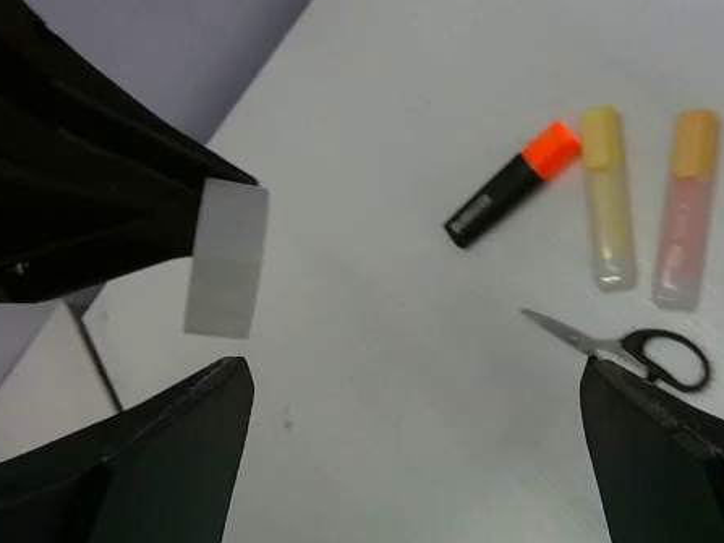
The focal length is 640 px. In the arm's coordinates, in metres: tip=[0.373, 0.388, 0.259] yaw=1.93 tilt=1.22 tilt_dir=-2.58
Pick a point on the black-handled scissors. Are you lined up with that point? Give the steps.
Black-handled scissors: at (632, 346)
Where the gripper would land, going straight down: (642, 440)
Offset right in the image ≈ 0.001 m
Offset up in the image ≈ 0.052 m
Image right, in the arm's axes = (cos(yaw), sin(yaw)) = (cos(1.93), sin(1.93)) = (-0.352, 0.936)
Image up, in the arm's axes = (-sin(yaw), cos(yaw)) = (-0.936, -0.352)
Move = offset right · image right + offset up · image up = 0.001 · (-0.352, 0.936) + 0.052 · (-0.936, -0.352) = (-0.049, -0.017) m
Target = tip + move = (0.373, 0.388) + (-0.049, -0.017) = (0.324, 0.371) m
Distance to move = √((-0.049)² + (-0.017)²) = 0.052 m
Lined up (within 0.02 m)? 0.052 ≥ 0.02, so no
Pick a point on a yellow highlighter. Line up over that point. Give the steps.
Yellow highlighter: at (614, 269)
Where the gripper would land, going straight down: (642, 440)
Offset right in the image ≈ -0.004 m
Offset up in the image ≈ 0.100 m
Image right, in the arm's axes = (cos(yaw), sin(yaw)) = (cos(1.93), sin(1.93)) = (-0.352, 0.936)
Image up, in the arm's axes = (-sin(yaw), cos(yaw)) = (-0.936, -0.352)
Move = offset right · image right + offset up · image up = -0.004 · (-0.352, 0.936) + 0.100 · (-0.936, -0.352) = (-0.092, -0.039) m
Target = tip + move = (0.373, 0.388) + (-0.092, -0.039) = (0.281, 0.349) m
Distance to move = √((-0.092)² + (-0.039)²) = 0.100 m
Lined up to begin with (within 0.02 m)? 0.100 ≥ 0.02, so no
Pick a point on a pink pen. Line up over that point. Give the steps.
Pink pen: at (694, 164)
Where the gripper would land, going straight down: (642, 440)
Offset right in the image ≈ 0.049 m
Offset up in the image ≈ 0.149 m
Image right, in the arm's axes = (cos(yaw), sin(yaw)) = (cos(1.93), sin(1.93)) = (-0.352, 0.936)
Image up, in the arm's axes = (-sin(yaw), cos(yaw)) = (-0.936, -0.352)
Move = offset right · image right + offset up · image up = 0.049 · (-0.352, 0.936) + 0.149 · (-0.936, -0.352) = (-0.157, -0.007) m
Target = tip + move = (0.373, 0.388) + (-0.157, -0.007) = (0.216, 0.381) m
Distance to move = √((-0.157)² + (-0.007)²) = 0.157 m
Lined up to begin with (within 0.02 m)? 0.157 ≥ 0.02, so no
